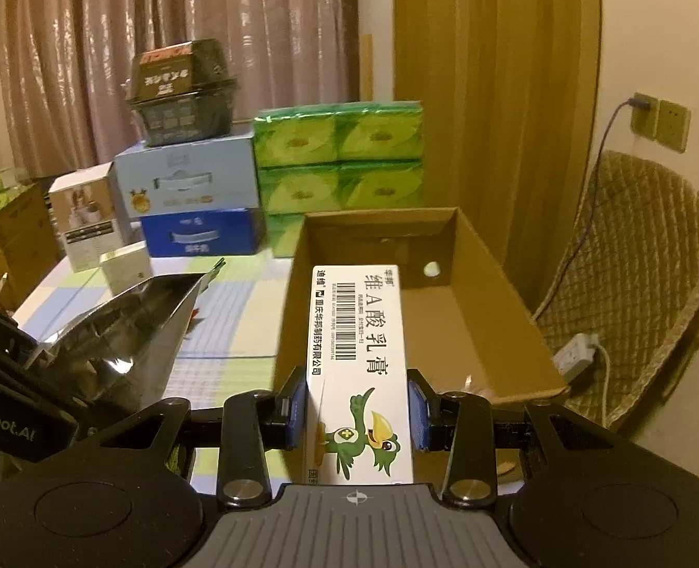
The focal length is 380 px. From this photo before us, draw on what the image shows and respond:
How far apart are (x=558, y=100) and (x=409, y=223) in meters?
0.58

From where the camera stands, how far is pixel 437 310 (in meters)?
0.55

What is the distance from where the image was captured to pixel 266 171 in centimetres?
61.0

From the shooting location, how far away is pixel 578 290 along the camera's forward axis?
2.643ft

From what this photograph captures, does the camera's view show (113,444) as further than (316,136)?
No

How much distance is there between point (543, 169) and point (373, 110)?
527 mm

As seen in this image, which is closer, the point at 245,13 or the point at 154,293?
the point at 154,293

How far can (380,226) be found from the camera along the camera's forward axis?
1.751 feet

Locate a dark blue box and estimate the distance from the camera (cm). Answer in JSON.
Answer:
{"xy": [199, 232], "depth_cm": 68.3}

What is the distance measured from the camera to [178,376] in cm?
45.6

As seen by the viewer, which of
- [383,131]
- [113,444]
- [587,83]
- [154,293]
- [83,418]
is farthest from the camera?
[587,83]

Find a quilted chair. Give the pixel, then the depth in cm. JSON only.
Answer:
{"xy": [638, 258], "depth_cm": 60.8}

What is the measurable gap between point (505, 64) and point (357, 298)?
2.639ft

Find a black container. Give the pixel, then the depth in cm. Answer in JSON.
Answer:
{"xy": [183, 100], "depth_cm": 54.9}

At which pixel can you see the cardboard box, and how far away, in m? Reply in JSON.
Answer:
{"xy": [503, 320], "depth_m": 0.378}

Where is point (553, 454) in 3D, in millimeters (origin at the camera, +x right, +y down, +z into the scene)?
(39, 33, 62)

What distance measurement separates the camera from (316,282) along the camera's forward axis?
0.522 feet

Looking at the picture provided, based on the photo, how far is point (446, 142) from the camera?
2.622ft

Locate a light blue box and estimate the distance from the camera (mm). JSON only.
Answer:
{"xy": [186, 175], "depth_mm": 622}

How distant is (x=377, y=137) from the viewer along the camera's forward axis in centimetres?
57.2

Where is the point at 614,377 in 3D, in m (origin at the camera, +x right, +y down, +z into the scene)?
(0.539, 0.191, 0.642)

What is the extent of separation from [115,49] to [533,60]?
1.65 m

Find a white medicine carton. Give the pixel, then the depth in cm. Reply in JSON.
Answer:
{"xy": [358, 341], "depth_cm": 14.3}
